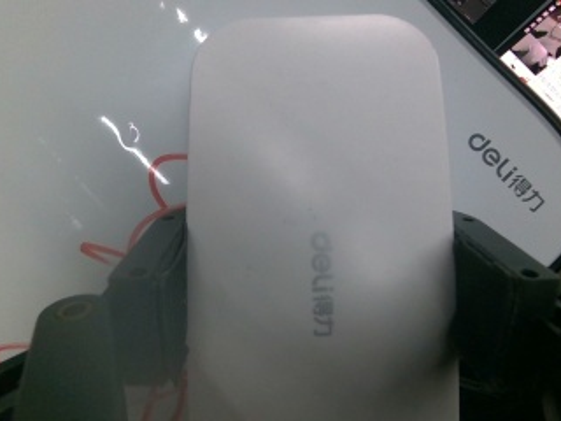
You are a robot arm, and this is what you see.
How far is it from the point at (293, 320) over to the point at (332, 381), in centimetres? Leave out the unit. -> 1.5
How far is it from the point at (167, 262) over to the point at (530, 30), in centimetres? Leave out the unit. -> 168.1
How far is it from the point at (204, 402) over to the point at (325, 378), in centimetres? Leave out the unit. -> 2.7
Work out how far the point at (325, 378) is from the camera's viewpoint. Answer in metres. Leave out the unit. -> 0.082
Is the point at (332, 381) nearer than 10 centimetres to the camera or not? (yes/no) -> yes
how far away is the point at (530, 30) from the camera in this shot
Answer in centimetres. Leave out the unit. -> 133.8
